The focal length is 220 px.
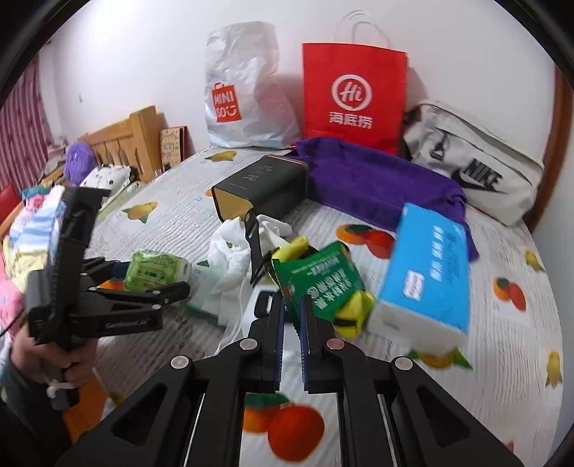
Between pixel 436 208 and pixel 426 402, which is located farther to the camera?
pixel 436 208

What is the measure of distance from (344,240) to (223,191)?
168 millimetres

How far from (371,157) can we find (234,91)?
336 millimetres

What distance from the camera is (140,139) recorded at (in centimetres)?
73.3

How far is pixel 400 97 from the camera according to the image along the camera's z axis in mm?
343

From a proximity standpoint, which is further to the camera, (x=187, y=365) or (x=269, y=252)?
(x=269, y=252)

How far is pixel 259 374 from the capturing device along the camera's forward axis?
0.068 meters

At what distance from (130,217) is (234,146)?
0.320 metres

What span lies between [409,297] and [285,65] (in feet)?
2.117

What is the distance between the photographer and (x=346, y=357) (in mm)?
70

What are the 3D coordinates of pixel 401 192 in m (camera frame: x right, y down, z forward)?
(0.202, -0.096, 0.363)

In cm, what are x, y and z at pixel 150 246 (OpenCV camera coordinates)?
(-20.7, 0.3, 27.6)

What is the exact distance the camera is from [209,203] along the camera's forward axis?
13.77 inches

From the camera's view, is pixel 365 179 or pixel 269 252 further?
pixel 365 179

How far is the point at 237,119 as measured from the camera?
17.41 inches

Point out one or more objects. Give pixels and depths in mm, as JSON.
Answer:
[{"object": "dark green packet", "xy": [323, 280], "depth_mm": 174}]

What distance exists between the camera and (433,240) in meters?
0.193

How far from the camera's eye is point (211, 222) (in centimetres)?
31.3
